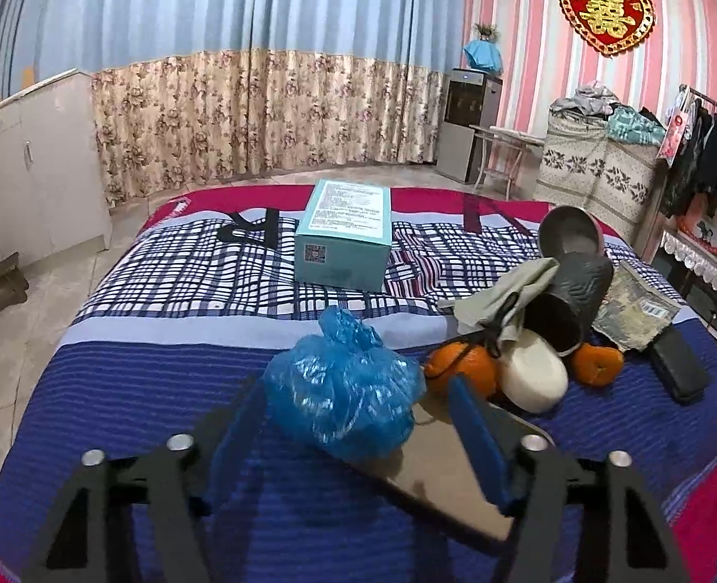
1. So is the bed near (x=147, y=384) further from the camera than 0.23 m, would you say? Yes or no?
no
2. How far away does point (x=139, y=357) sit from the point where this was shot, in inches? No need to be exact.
roughly 7 in
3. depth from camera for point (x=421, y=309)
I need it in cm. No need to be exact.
roughly 23 cm
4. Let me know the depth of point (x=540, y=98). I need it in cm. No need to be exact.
roughly 198 cm
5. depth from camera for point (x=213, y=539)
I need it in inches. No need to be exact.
roughly 4 in
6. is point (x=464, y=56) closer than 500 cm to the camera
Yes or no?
yes
